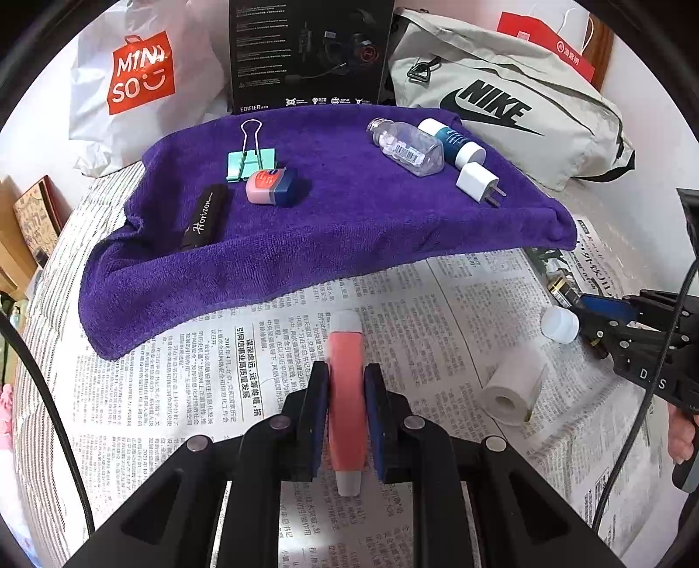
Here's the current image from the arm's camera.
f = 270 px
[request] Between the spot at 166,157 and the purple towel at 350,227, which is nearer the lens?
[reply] Comparing the purple towel at 350,227 and the spot at 166,157, the smaller distance from the camera belongs to the purple towel at 350,227.
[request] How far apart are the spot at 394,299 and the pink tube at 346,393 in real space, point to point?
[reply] The spot at 394,299 and the pink tube at 346,393 sit about 6.4 cm from each other.
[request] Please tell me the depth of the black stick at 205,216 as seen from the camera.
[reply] The black stick at 205,216 appears at a camera distance of 15.8 cm.
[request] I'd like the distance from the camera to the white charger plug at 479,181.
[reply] In camera coordinates, the white charger plug at 479,181 has a depth of 19.4 cm.
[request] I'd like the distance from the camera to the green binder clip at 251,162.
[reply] Looking through the camera, the green binder clip at 251,162 is about 19.2 cm away.
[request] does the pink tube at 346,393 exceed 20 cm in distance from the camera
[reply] no
